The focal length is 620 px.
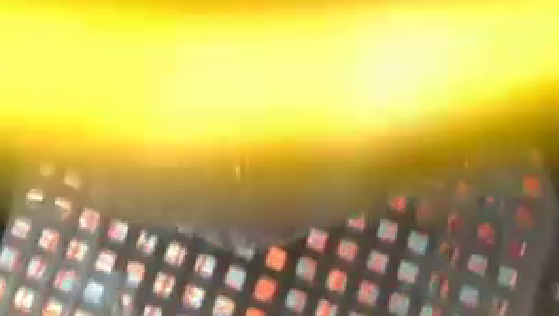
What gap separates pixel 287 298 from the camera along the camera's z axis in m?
0.22

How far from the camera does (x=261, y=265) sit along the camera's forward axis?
222 millimetres

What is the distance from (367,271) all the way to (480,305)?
39 mm

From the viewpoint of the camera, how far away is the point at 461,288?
8.63 inches

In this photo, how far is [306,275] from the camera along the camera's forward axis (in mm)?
222

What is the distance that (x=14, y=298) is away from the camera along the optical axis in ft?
0.73

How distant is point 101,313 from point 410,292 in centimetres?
10.9

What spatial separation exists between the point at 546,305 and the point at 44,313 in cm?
17.3

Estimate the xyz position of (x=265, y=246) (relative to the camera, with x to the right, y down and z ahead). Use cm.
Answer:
(-0.6, 3.1, 22.2)

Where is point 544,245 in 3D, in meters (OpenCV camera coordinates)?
(0.089, 0.029, 0.218)

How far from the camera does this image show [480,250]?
22.0 centimetres

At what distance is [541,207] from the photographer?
21.9 centimetres

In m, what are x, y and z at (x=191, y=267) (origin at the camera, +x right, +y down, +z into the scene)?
(-0.032, 0.039, 0.222)

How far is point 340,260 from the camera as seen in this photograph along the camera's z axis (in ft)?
0.73

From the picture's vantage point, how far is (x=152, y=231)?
0.22m
